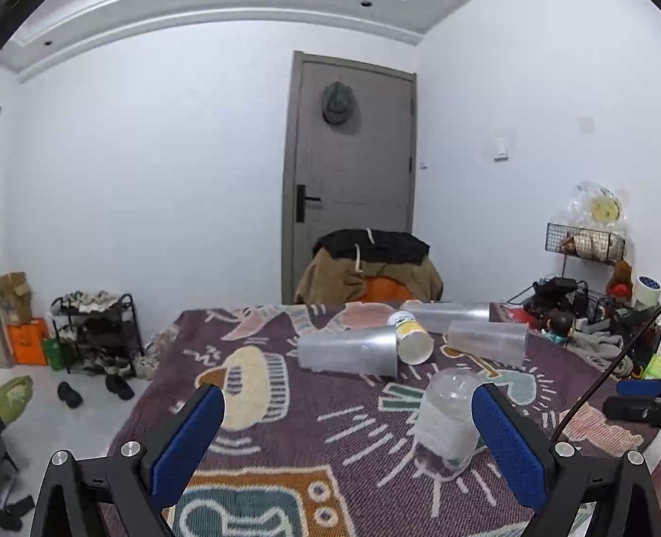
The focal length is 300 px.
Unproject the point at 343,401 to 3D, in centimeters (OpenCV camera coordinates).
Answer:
(1.6, 17.9, 37.2)

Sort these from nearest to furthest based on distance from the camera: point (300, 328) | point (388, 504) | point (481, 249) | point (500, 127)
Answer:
point (388, 504), point (300, 328), point (500, 127), point (481, 249)

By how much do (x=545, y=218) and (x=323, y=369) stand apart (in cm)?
105.4

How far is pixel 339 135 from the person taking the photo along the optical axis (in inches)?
70.82

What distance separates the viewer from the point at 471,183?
4.552 ft

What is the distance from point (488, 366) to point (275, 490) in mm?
414

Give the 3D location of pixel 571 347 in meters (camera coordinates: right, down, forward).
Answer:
(0.529, 0.160, 0.478)

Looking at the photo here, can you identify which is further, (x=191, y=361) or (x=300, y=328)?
(x=300, y=328)

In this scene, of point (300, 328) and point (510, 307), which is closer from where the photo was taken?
point (300, 328)

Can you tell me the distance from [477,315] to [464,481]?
37.7cm

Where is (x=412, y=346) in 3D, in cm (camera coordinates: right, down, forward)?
(13.5, 12.8, 46.7)

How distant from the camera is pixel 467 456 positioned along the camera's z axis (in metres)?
0.23

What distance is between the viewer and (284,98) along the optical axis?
1.67 m

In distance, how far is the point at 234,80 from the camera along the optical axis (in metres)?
1.55

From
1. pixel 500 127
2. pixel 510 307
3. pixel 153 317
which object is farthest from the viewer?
pixel 153 317

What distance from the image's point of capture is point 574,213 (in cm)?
73.2

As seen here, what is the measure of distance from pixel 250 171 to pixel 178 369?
1.54 metres

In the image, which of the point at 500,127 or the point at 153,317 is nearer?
the point at 500,127

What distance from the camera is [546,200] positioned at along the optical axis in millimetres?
928

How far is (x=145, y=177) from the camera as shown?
1.53 metres

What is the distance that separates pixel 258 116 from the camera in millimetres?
1652

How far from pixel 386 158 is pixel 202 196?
3.974ft

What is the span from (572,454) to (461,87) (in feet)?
6.04
